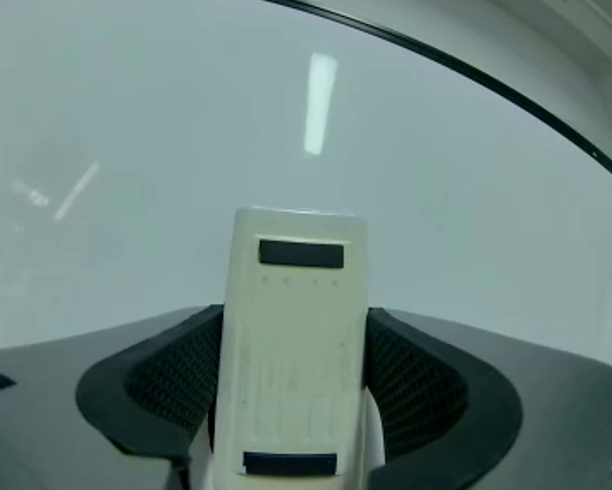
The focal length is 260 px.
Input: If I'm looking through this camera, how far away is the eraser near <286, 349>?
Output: The photo places the eraser near <286, 349> at a depth of 9.0 centimetres.
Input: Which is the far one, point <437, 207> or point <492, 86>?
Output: Measured from the camera, the farther of point <437, 207> and point <492, 86> is point <492, 86>.
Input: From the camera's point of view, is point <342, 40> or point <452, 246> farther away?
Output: When point <452, 246> and point <342, 40> are compared by camera distance, the farther is point <342, 40>.
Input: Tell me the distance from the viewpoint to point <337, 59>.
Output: In camera coordinates, point <337, 59> has a depth of 16.2 centimetres.
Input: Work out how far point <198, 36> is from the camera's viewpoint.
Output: The estimated depth of point <198, 36> from the camera is 15.9 centimetres.
